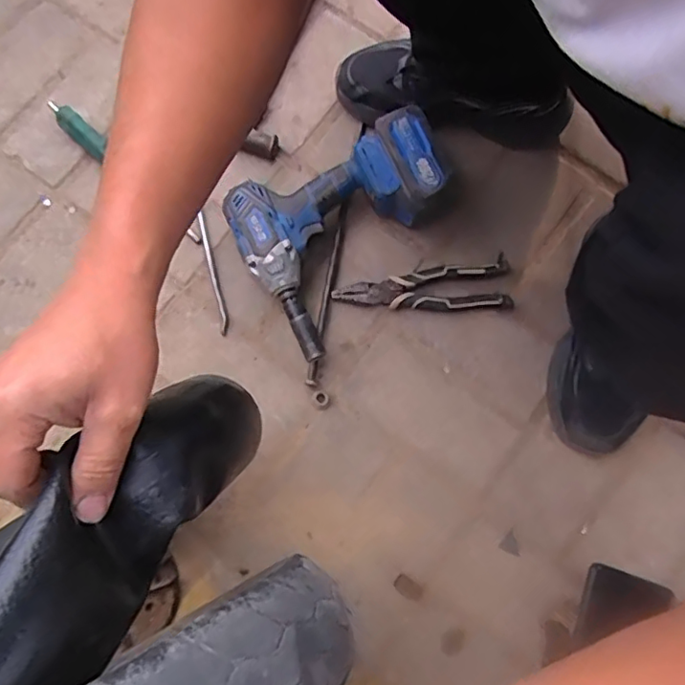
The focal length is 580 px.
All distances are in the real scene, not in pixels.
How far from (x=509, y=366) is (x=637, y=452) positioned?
16.1 cm

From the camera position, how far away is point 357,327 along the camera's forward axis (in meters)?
0.653

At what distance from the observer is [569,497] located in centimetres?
61.4

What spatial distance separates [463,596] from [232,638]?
37.7 cm

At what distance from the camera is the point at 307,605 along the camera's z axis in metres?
0.333

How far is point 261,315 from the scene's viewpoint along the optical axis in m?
0.658

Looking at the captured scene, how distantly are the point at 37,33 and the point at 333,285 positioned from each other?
48.2cm

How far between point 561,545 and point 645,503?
0.102m

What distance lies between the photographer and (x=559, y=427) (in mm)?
605

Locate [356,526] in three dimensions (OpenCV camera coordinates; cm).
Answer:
(1.5, 19.4, 61.7)

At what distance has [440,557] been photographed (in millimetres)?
605

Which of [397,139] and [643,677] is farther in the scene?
[397,139]

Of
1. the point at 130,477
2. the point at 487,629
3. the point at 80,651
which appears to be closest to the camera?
the point at 80,651

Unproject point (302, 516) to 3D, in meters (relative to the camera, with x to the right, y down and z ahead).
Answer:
(-0.042, 0.183, 0.616)

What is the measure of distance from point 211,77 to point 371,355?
379 millimetres

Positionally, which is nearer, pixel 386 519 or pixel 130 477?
pixel 130 477

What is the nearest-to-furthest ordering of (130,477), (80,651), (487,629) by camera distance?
(80,651)
(130,477)
(487,629)

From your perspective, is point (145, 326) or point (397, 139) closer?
point (145, 326)

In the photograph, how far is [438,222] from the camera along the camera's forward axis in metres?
0.676

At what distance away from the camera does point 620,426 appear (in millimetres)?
581

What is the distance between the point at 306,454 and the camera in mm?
629

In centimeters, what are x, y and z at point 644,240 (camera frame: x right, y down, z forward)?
(14.9, -5.0, 28.8)

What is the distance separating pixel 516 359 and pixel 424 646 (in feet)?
1.023
